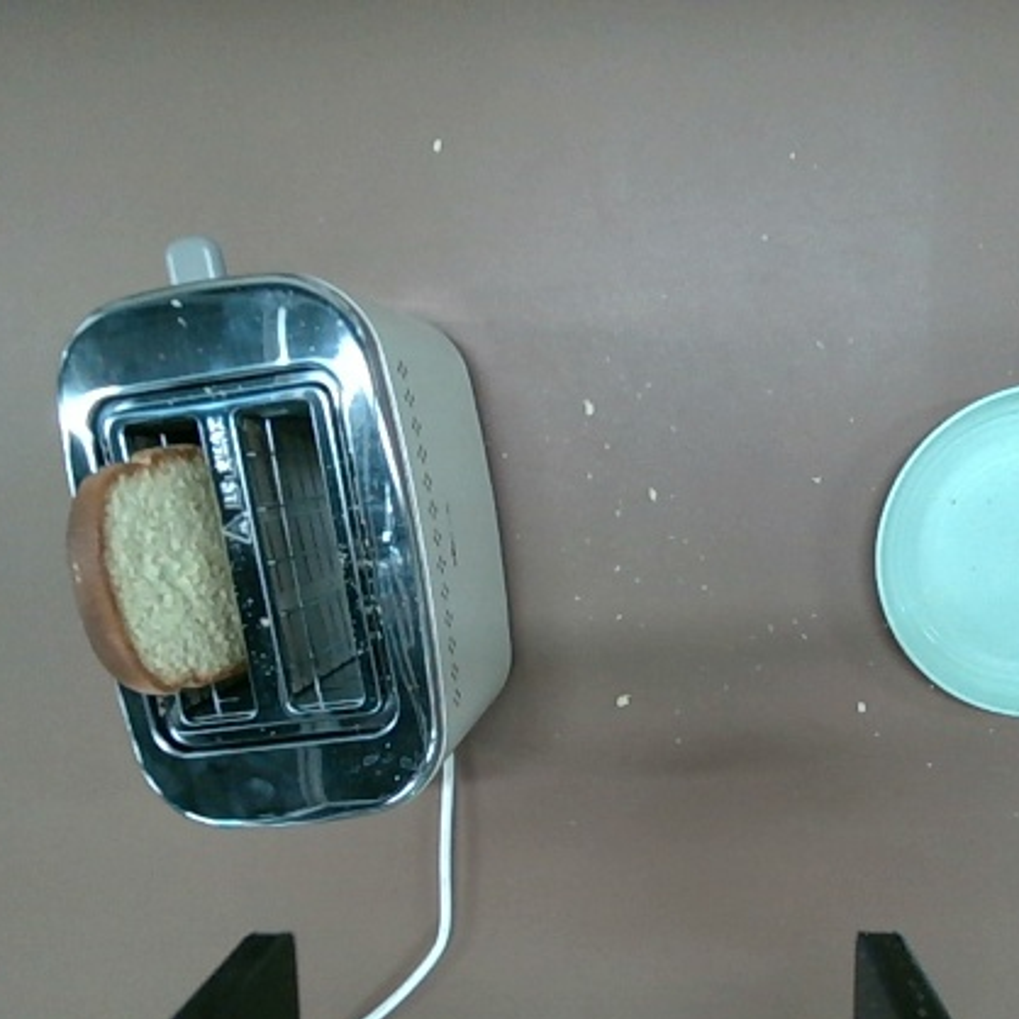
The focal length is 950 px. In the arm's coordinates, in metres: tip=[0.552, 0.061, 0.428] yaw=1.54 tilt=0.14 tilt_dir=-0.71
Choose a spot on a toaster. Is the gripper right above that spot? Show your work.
Toaster: at (425, 549)
Where the gripper would land: (682, 560)
Offset right in the picture ≈ -0.107 m
Offset up in the picture ≈ 0.034 m
Picture right, in the arm's axes = (cos(yaw), sin(yaw)) = (cos(1.54), sin(1.54)) = (0.031, 1.000)
Picture up, in the arm's axes = (-sin(yaw), cos(yaw)) = (-1.000, 0.031)
Move = offset right * picture right + offset up * picture up = -0.107 * (0.031, 1.000) + 0.034 * (-1.000, 0.031) = (-0.037, -0.106) m
Goal = tip + move = (0.552, 0.061) + (-0.037, -0.106) = (0.515, -0.045) m
Length of the move = sqrt((-0.037)^2 + (-0.106)^2) = 0.112 m
Lined up (within 0.02 m)? 0.112 >= 0.02, so no
